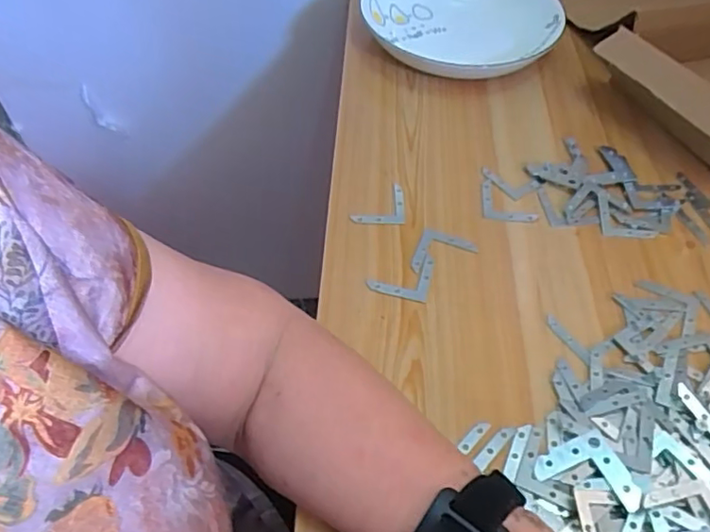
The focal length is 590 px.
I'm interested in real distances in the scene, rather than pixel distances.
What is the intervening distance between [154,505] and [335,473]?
0.101m

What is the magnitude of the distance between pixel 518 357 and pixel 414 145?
21.9 cm

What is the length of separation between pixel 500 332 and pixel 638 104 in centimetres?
28.1

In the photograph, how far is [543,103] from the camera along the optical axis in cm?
56.9

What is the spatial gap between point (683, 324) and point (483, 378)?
0.148 metres

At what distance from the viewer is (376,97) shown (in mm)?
561

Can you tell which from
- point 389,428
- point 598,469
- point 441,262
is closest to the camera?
point 389,428

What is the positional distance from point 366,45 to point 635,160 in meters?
0.271

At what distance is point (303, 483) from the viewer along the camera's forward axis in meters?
0.287

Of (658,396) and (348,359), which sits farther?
(658,396)

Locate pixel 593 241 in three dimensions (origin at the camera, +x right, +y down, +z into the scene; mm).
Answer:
(183, -19, 452)

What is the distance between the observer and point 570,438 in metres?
0.342

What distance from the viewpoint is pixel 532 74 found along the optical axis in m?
0.582

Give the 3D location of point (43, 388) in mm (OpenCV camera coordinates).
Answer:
(-92, 36, 174)

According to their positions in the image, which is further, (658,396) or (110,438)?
(658,396)

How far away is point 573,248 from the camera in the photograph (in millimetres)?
445

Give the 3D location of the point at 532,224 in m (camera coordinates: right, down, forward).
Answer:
(0.139, -0.033, 0.464)

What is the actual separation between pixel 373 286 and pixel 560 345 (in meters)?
0.131

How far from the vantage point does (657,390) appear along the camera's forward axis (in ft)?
1.202

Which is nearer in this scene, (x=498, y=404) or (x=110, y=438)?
(x=110, y=438)

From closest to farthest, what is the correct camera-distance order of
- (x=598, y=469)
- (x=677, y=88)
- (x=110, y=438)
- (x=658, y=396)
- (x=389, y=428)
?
(x=110, y=438)
(x=389, y=428)
(x=598, y=469)
(x=658, y=396)
(x=677, y=88)

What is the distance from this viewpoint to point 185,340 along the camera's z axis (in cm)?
26.5

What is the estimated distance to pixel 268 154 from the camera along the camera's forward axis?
56.5 centimetres
